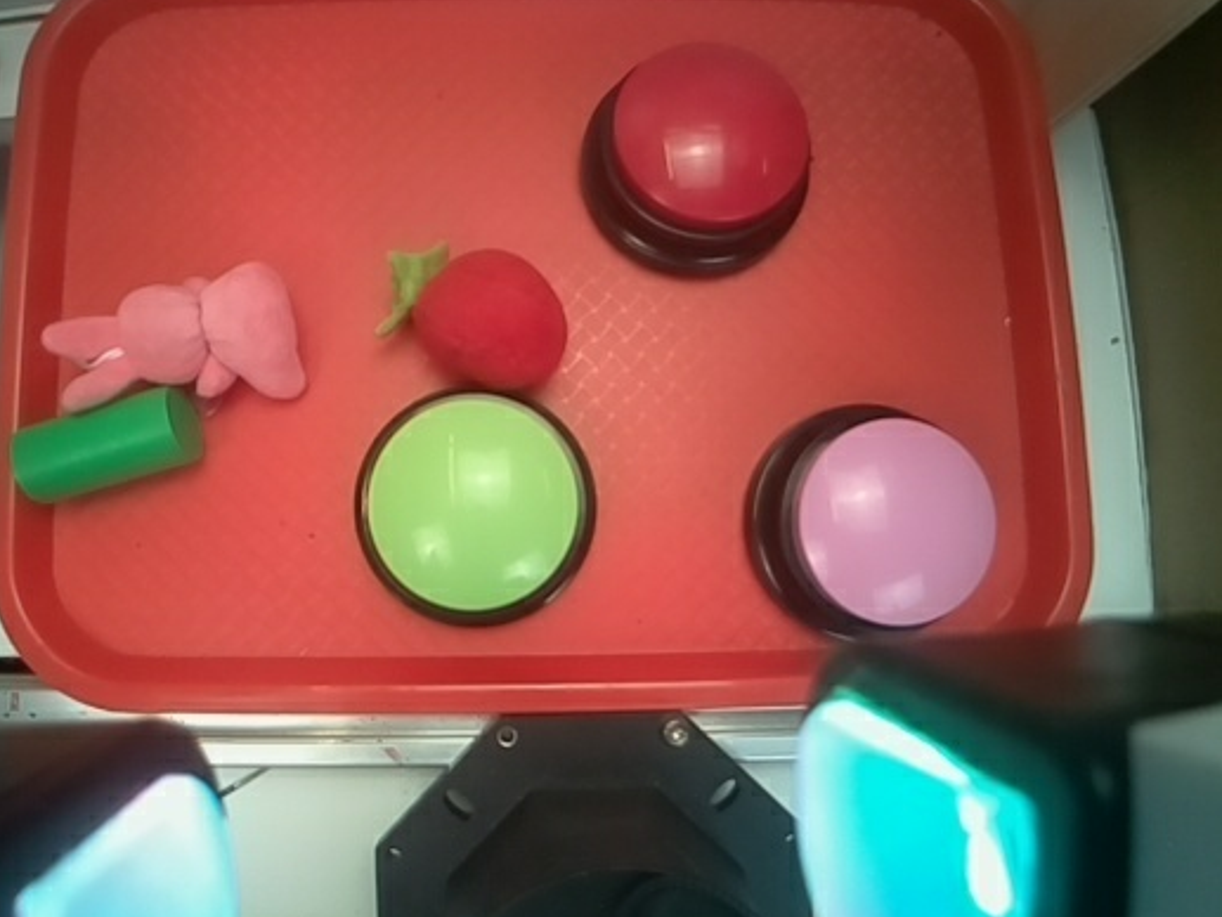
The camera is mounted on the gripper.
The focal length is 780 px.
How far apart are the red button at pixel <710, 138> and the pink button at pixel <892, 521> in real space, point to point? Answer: 5.7 inches
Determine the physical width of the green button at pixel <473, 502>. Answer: 3.2 inches
